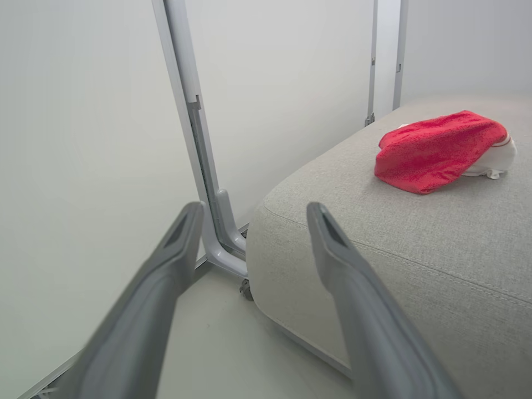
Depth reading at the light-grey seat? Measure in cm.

28.3

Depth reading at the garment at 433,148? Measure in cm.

36.0

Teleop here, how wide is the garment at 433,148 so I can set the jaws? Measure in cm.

9.2

